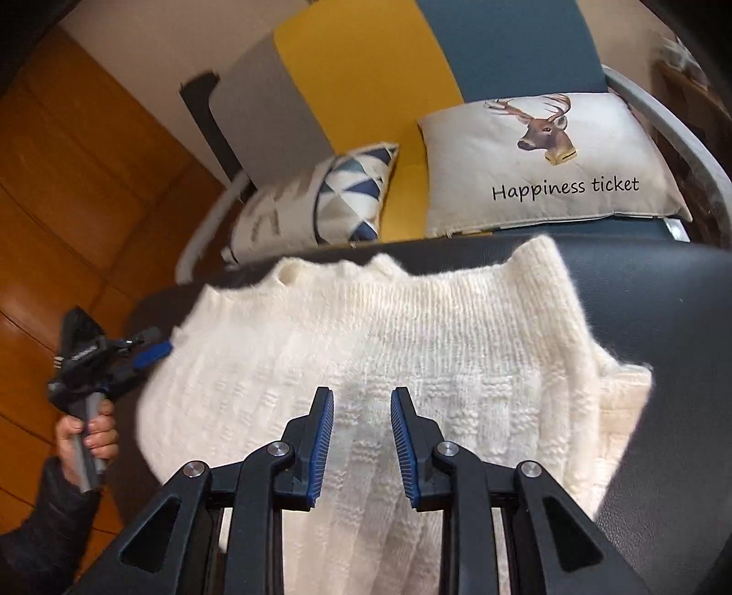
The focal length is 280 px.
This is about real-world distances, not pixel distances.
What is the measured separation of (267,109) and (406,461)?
2.950 feet

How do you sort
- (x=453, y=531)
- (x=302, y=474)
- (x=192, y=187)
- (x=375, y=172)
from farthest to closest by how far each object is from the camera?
(x=192, y=187) > (x=375, y=172) > (x=302, y=474) > (x=453, y=531)

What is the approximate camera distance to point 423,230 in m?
0.523

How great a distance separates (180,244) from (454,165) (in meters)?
1.222

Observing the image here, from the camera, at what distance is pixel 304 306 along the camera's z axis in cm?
25.1

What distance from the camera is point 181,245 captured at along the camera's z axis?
3.616 ft

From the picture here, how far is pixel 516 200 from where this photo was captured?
0.387 m

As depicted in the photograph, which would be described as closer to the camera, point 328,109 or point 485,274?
point 485,274

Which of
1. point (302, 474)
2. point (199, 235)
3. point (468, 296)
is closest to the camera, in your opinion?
point (302, 474)

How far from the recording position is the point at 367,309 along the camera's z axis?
21.5 centimetres

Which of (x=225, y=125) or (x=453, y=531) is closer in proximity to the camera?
(x=453, y=531)

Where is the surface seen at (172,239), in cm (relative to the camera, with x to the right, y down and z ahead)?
(-88.5, -35.8, 105.7)

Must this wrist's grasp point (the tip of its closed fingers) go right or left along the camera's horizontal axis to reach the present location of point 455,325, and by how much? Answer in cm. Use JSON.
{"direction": "right", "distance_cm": 6.1}

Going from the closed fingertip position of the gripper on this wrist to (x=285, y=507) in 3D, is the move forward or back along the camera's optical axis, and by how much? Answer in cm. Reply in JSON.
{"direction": "back", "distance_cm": 6.6}

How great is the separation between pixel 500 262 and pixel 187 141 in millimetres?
1534

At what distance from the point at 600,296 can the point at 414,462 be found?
18.4 centimetres

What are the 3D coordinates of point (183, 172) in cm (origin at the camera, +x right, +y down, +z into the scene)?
(-90.0, -72.2, 106.2)

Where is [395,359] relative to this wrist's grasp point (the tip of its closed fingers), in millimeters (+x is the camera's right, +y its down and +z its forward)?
(21, -7, 58)

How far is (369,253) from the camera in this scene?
0.283 metres

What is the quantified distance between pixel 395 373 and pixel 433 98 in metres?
0.646

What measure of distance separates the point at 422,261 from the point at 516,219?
0.278m

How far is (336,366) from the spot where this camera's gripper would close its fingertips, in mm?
79

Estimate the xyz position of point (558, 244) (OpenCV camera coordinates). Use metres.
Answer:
(0.165, -0.060, 0.187)

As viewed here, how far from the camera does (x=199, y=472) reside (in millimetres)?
61

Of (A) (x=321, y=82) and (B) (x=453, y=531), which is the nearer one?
(B) (x=453, y=531)

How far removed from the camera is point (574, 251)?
17.6 cm

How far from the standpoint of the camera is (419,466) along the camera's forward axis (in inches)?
2.83
